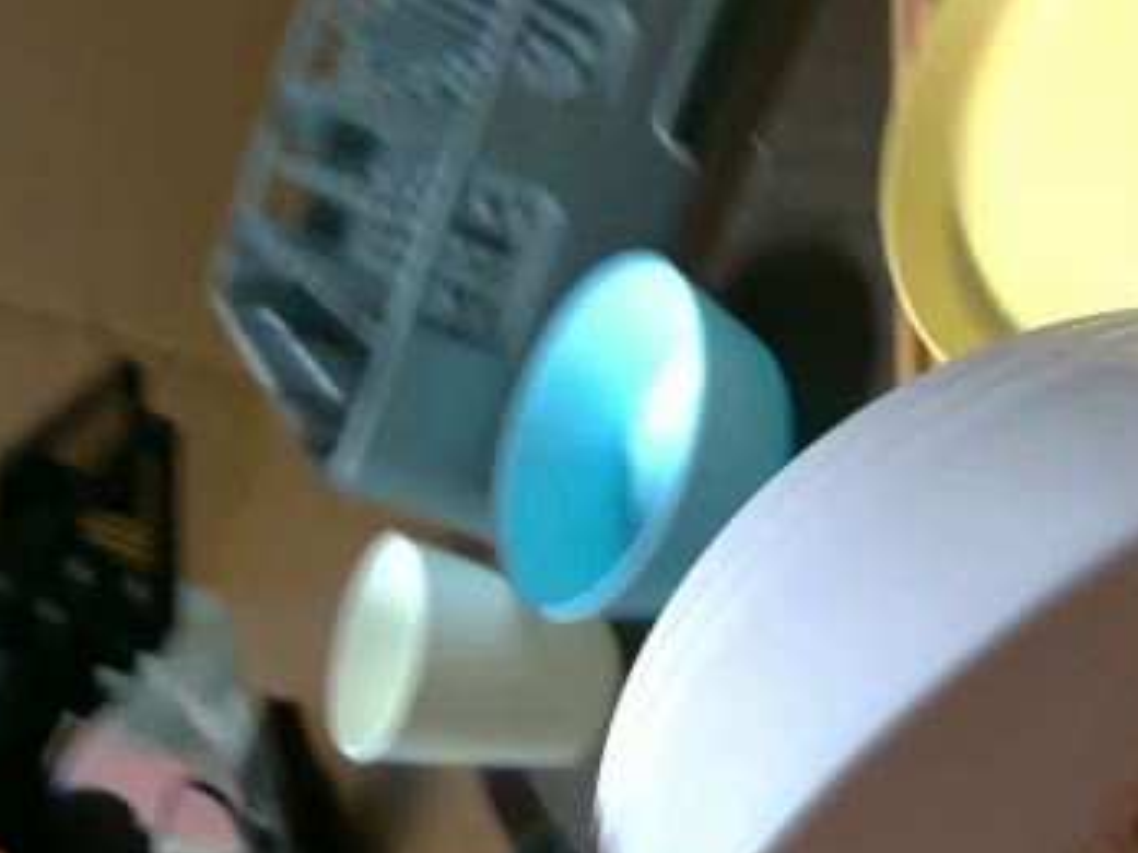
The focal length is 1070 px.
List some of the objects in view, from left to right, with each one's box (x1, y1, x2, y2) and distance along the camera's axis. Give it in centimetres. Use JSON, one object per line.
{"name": "white cup", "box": [328, 531, 623, 768], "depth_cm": 32.9}
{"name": "light blue cup", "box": [495, 253, 794, 620], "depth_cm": 39.7}

